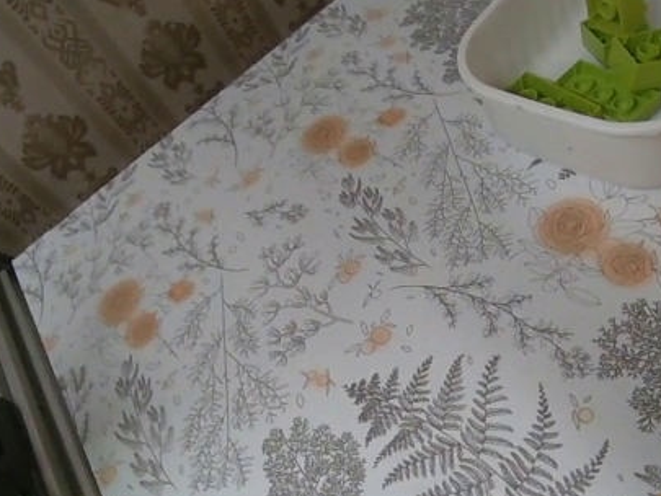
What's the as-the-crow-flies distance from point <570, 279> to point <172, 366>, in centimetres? I'd say 26.3 cm.
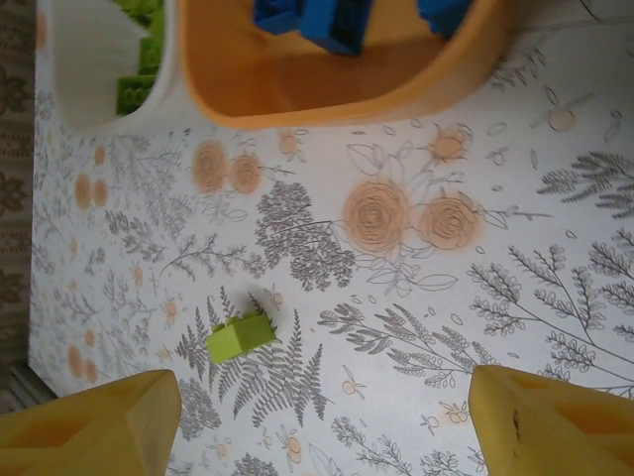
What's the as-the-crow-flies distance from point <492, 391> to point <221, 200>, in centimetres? I'd say 24.4 cm.
